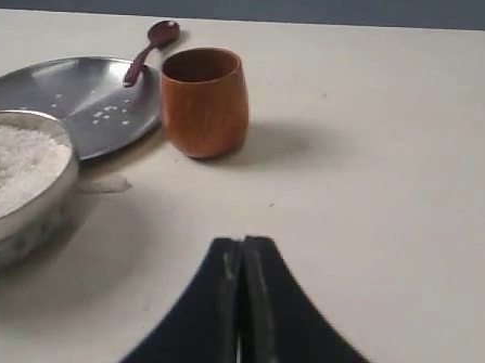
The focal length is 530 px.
- Quick check: width of the cup? Roughly is fine. Don't use digits.
- seven centimetres
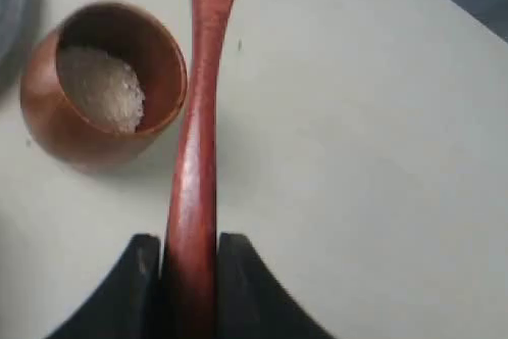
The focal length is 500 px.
- Quick check: width of the bowl located at (118,29)? Roughly is fine. Don't use digits.
- nine centimetres
